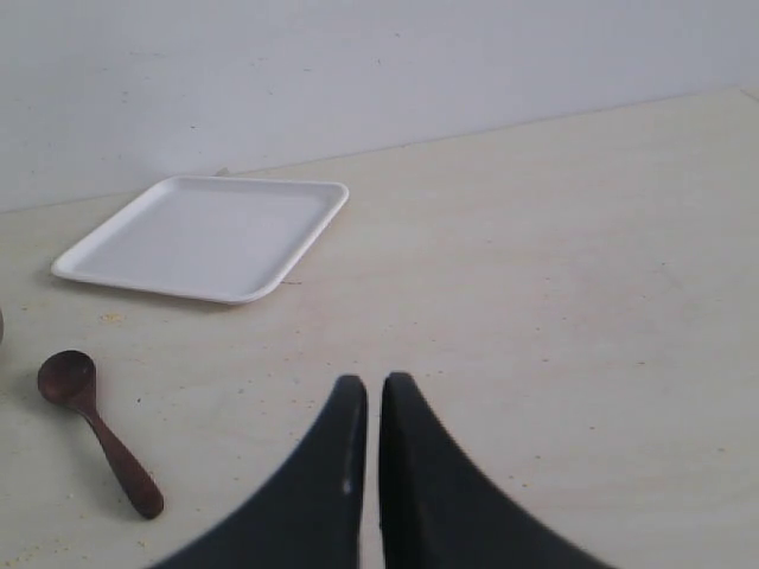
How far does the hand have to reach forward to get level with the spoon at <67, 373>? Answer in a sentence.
The fingertips would draw level with the spoon at <67, 373> after a forward move of 280 mm.
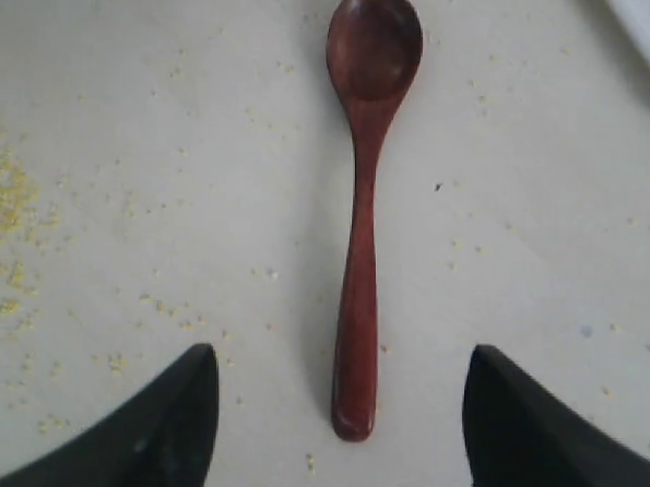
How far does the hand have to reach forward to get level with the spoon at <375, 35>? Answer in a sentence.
The fingertips would draw level with the spoon at <375, 35> after a forward move of 137 mm.
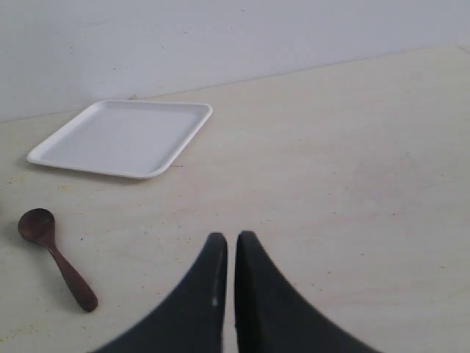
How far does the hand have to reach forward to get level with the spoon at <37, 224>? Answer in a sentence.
The fingertips would draw level with the spoon at <37, 224> after a forward move of 279 mm.
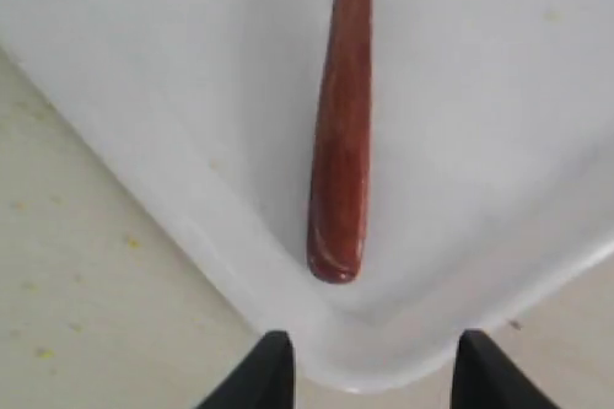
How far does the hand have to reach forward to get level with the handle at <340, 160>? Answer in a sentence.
The fingertips would draw level with the handle at <340, 160> after a forward move of 50 mm.
